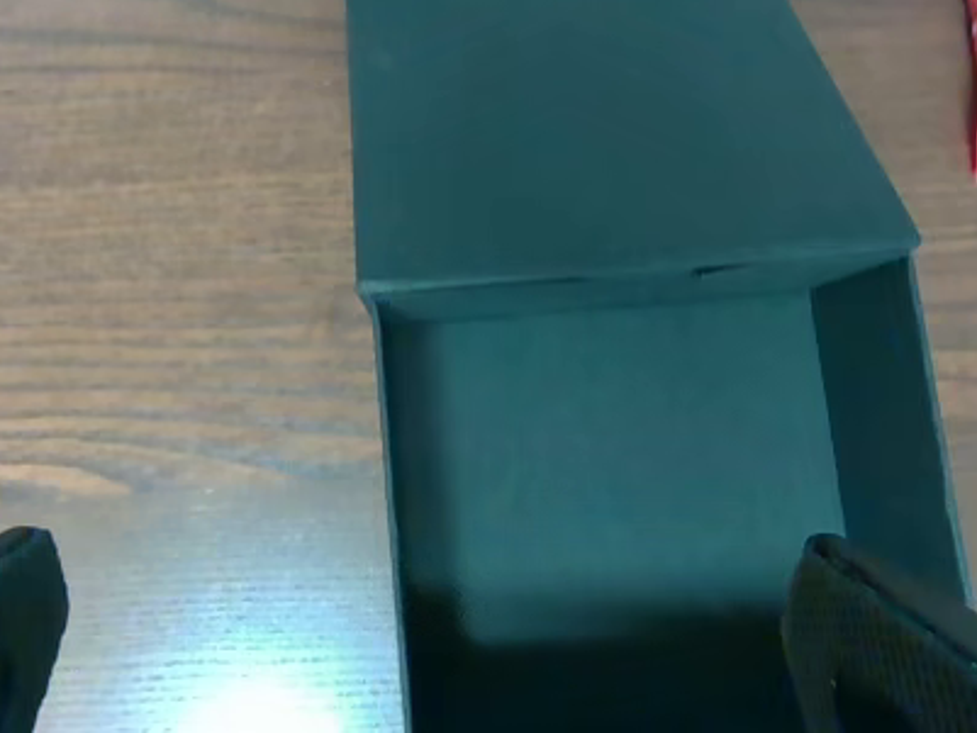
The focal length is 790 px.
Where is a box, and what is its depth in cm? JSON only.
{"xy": [637, 232], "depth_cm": 29.2}
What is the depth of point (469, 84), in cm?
34.3
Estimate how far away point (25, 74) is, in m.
0.378
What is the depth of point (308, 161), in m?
0.370
